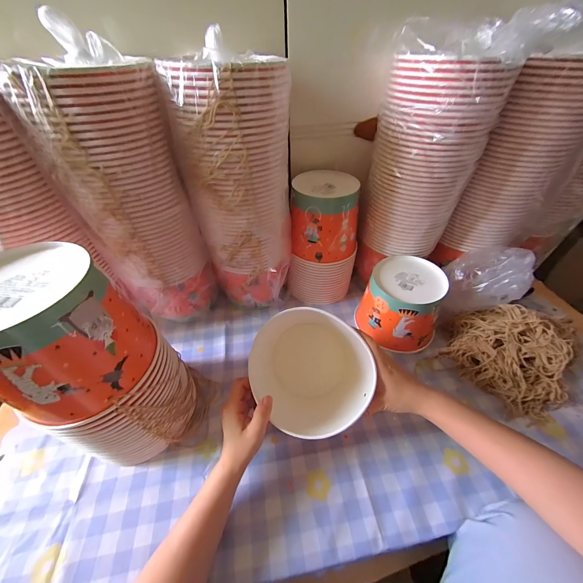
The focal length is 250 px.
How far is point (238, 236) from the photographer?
1.399 ft

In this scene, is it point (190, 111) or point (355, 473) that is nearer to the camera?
point (190, 111)

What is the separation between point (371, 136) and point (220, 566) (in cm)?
69.7

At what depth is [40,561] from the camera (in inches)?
12.14

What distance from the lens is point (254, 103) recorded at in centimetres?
30.6

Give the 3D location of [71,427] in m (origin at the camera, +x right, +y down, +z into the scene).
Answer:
(-0.239, 0.148, 0.269)

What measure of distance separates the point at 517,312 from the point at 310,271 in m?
0.403

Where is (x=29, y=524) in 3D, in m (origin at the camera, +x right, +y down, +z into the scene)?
(-0.353, 0.313, 0.334)

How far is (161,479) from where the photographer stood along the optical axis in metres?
0.366

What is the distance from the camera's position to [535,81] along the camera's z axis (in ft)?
1.124

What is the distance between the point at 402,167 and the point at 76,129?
44.6 cm

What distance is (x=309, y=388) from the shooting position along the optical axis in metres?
0.470

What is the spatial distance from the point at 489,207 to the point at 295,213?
0.365 m

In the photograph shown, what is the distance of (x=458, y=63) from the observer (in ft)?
1.001

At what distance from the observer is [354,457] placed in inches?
15.09

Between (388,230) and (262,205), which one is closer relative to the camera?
(262,205)

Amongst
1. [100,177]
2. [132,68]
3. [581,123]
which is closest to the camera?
[132,68]

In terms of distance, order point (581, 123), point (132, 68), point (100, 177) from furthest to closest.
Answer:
point (581, 123), point (100, 177), point (132, 68)

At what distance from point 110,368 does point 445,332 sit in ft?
1.949

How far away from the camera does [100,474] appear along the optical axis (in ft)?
1.228

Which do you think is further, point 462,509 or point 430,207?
point 430,207

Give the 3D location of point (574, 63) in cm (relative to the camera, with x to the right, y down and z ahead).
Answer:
(36.7, -29.5, 32.1)

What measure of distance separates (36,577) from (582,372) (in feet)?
3.055
